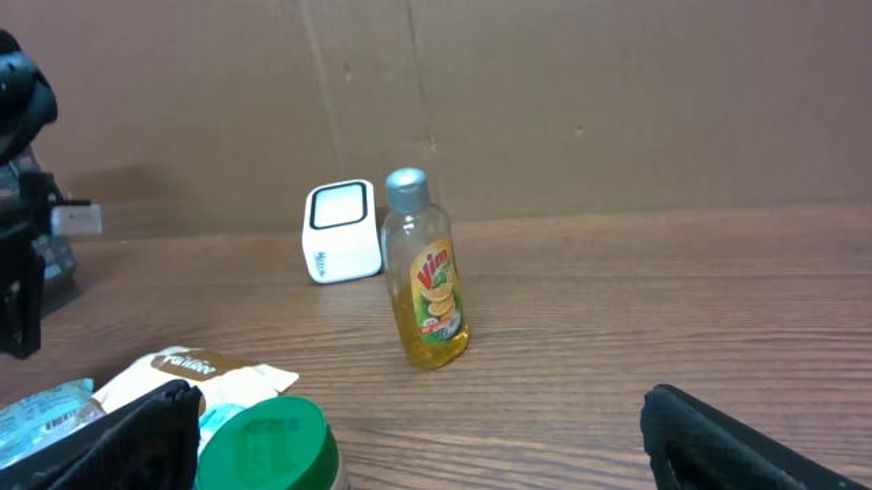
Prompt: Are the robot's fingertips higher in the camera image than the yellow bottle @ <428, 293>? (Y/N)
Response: N.

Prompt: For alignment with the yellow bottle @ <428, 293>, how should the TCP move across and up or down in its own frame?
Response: 0.2 inches to the left, then 4.2 inches down.

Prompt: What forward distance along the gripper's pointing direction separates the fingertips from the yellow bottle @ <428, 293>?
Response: 8.8 inches.

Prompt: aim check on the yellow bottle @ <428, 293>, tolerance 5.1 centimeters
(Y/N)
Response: N.

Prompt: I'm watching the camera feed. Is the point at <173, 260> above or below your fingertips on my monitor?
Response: Above.

